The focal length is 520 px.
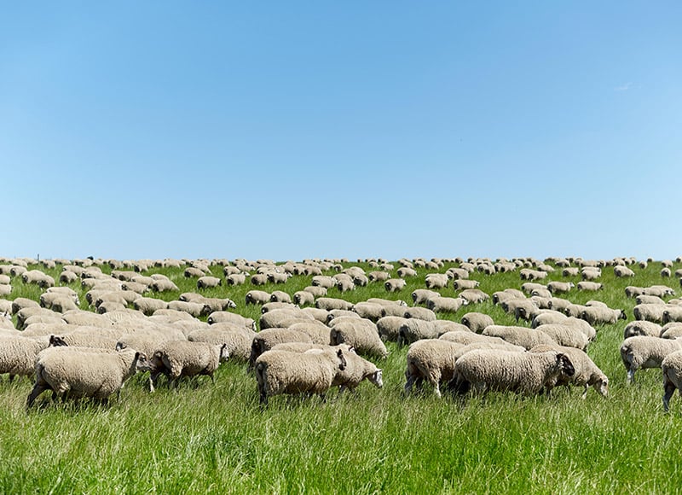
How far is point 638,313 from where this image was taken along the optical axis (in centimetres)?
1884

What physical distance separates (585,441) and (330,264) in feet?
103

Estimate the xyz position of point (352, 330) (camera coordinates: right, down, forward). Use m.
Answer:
(0.26, 1.90, 11.97)

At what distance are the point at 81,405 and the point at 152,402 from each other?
1.09 m

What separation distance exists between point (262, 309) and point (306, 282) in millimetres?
10001

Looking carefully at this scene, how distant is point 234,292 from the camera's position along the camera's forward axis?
24000mm

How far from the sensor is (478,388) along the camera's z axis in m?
8.43

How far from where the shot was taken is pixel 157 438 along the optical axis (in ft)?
19.1

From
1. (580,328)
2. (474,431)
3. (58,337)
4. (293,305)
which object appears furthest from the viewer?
(293,305)

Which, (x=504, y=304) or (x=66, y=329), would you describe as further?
(x=504, y=304)

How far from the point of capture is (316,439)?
5.97 meters

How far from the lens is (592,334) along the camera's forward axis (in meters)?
14.4

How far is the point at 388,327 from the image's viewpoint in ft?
47.4

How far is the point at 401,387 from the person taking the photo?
994cm

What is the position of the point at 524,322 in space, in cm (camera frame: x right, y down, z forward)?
(636, 258, 1817)

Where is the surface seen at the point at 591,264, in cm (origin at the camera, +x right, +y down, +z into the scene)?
(1880, 131, 3944)

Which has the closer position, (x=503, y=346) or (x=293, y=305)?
(x=503, y=346)

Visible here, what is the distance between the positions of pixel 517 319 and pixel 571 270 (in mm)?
17632

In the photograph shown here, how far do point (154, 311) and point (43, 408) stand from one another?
29.5 feet

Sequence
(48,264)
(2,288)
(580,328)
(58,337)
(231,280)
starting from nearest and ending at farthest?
(58,337), (580,328), (2,288), (231,280), (48,264)

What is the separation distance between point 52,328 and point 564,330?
37.4ft

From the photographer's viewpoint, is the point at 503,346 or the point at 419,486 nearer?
the point at 419,486

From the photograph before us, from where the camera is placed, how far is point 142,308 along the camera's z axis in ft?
57.6
